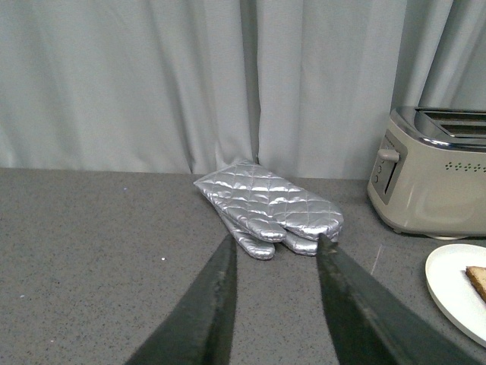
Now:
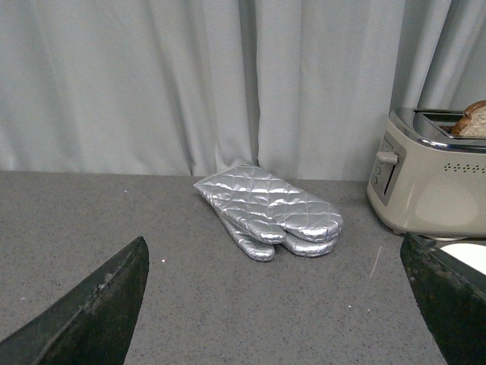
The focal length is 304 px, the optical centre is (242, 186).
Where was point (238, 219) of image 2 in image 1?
[239, 217]
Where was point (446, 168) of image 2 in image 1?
[448, 167]
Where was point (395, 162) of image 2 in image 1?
[396, 159]
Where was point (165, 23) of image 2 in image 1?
[165, 20]
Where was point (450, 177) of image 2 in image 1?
[451, 176]
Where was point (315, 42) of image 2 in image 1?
[316, 40]
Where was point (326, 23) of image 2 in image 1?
[328, 20]
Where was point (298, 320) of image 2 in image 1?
[299, 319]
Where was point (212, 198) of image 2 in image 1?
[212, 196]
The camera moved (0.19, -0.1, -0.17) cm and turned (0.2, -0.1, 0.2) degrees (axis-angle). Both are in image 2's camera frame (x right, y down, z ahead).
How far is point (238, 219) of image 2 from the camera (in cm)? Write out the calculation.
In image 1: (239, 217)
Lens distortion: small
Corrected for the turn = (239, 217) rotated by (-0.2, 0.1, -0.2) degrees = (240, 218)
Parallax in x = 240 - 238 = 2 px, too small to triangulate
Estimated depth ≈ 50.6 cm
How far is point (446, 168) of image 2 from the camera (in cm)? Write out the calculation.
In image 1: (448, 167)
Lens distortion: small
Corrected for the turn = (448, 167) rotated by (-0.2, 0.1, -0.2) degrees = (449, 167)
Parallax in x = 449 - 446 = 3 px, too small to triangulate
Estimated depth ≈ 44.6 cm
